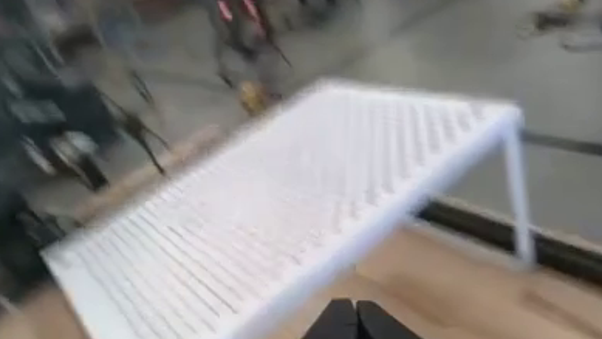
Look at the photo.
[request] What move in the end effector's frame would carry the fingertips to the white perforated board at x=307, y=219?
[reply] 12 millimetres left, 52 millimetres down, 222 millimetres forward
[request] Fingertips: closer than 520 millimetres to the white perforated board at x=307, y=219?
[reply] Yep
